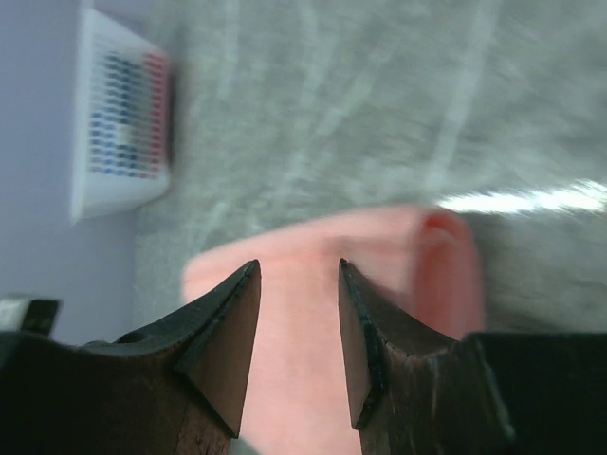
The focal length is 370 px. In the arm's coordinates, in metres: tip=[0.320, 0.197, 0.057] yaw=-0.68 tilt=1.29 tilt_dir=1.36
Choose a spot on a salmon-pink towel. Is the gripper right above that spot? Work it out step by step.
Salmon-pink towel: at (415, 251)
Spot straight below the gripper: (372, 273)
Offset right in the image ~ 0.044 m
Offset up in the image ~ 0.006 m
Image right, in the arm's axes = (cos(yaw), sin(yaw)) = (cos(-0.68), sin(-0.68)) = (0.778, -0.629)
Image up, in the arm's axes = (-sin(yaw), cos(yaw)) = (0.629, 0.778)
Move = offset right * image right + offset up * image up = 0.044 * (0.778, -0.629) + 0.006 * (0.629, 0.778) = (0.038, -0.023) m
New position = tip + move = (0.320, 0.197) + (0.038, -0.023) = (0.358, 0.174) m
Distance to move = sqrt(0.038**2 + (-0.023)**2) = 0.044 m
Lined up (within 0.02 m)? 0.044 >= 0.02, so no
